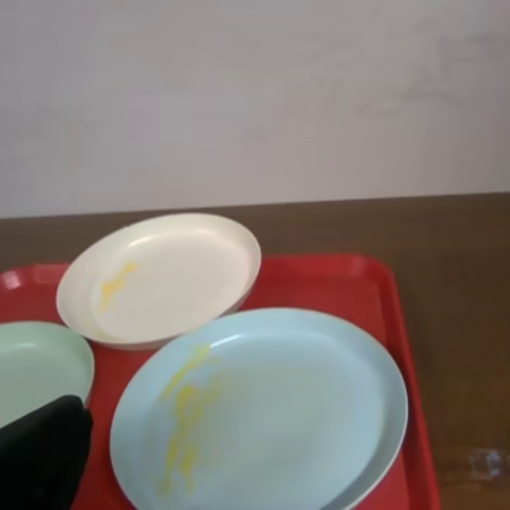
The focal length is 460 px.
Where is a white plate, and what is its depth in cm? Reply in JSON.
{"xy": [159, 278], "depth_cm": 45.5}
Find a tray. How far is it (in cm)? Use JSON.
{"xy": [401, 340], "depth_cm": 34.8}
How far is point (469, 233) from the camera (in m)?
0.518
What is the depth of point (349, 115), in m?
0.575
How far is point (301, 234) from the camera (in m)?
0.543
